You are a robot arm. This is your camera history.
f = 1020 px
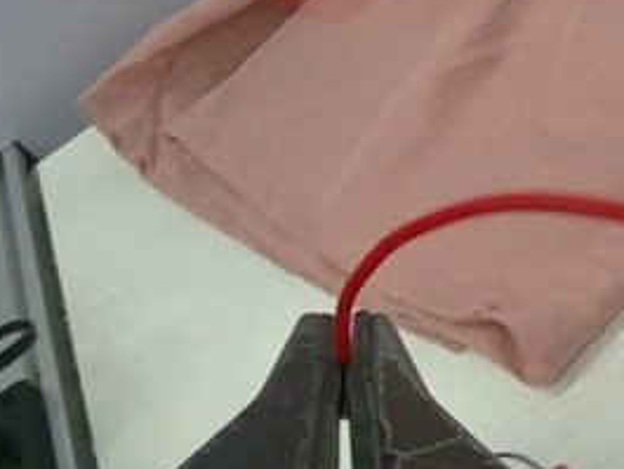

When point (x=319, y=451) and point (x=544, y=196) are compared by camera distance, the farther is point (x=544, y=196).
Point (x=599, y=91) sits 0.45 m from the camera.
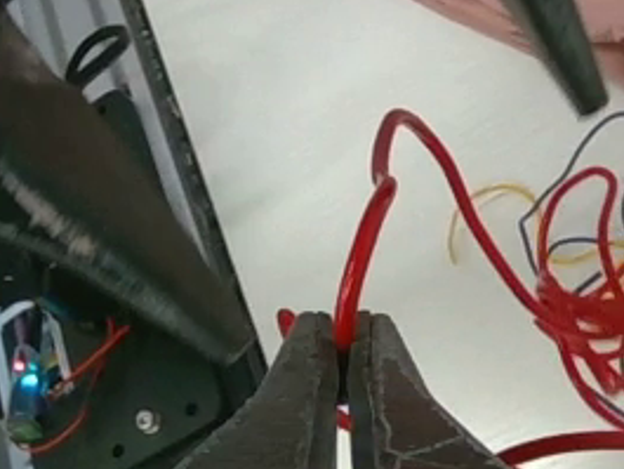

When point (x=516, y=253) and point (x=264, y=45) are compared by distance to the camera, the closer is point (x=516, y=253).
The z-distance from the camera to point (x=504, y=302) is 0.41 m.
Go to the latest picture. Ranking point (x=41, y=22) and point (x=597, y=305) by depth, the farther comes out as point (x=41, y=22).
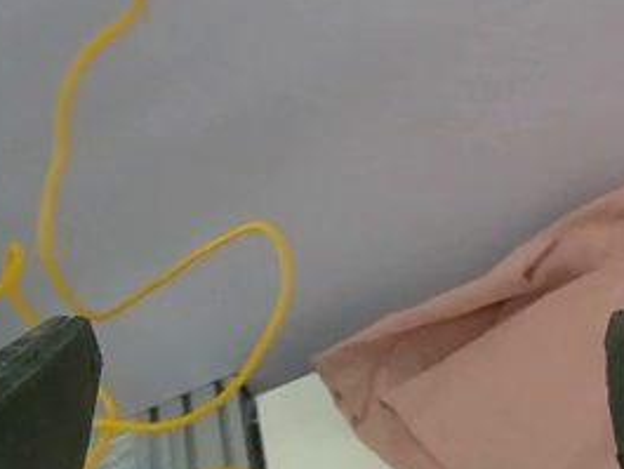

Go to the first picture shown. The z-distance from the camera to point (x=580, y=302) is 0.39 m.
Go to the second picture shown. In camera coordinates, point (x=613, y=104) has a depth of 0.42 m.
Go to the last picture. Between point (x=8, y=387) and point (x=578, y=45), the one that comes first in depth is point (x=8, y=387).
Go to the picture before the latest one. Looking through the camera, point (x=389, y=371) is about 0.12 m away.
